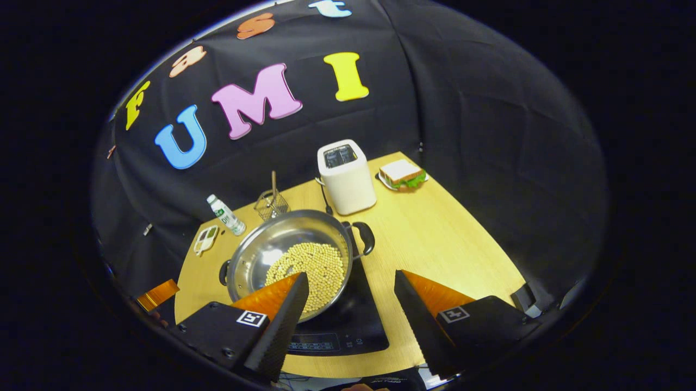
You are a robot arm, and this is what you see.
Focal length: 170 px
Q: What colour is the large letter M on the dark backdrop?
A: The large letter M is pinkish purple.
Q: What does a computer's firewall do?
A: Filters network traffic to block unwanted connections
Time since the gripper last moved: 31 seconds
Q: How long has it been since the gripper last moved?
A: The gripper last moved 31 seconds ago.
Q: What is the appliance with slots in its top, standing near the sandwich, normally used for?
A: Toasting bread
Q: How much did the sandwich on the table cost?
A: Can't tell from the photo
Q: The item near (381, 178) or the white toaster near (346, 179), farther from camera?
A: item near (381, 178)
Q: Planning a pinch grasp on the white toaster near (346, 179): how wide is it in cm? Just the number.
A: 12
